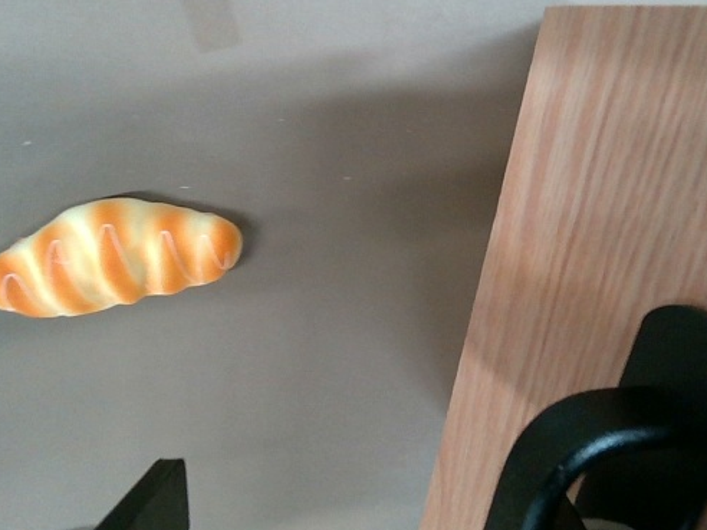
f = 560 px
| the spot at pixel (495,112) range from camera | 0.352 metres. |
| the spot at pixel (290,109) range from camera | 0.327 metres. |
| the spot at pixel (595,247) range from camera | 0.150 metres. |
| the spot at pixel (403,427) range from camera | 0.442 metres. |
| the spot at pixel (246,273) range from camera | 0.363 metres. |
